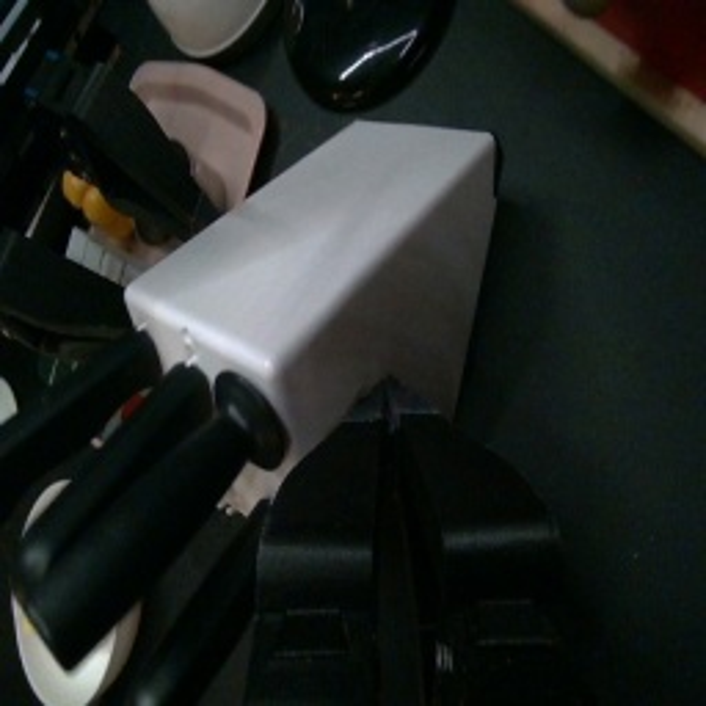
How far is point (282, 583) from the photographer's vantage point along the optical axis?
7.1 centimetres

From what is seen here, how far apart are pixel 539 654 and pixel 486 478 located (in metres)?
0.025

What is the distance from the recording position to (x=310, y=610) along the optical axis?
2.81 inches

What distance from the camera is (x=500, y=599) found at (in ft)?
0.234

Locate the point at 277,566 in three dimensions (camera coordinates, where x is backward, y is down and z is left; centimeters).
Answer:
(-7.1, 2.7, 1.3)

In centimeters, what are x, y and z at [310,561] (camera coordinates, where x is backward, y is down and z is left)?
(-7.1, 2.6, 0.7)

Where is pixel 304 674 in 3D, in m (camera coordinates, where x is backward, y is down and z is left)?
(-0.066, 0.037, 0.008)

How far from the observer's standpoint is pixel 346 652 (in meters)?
0.068

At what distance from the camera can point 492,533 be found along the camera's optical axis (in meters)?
0.072

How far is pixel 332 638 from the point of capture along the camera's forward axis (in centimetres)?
6.9

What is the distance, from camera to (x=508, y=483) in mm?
83

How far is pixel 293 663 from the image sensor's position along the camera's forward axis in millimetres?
67

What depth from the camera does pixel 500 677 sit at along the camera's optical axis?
6.4 cm
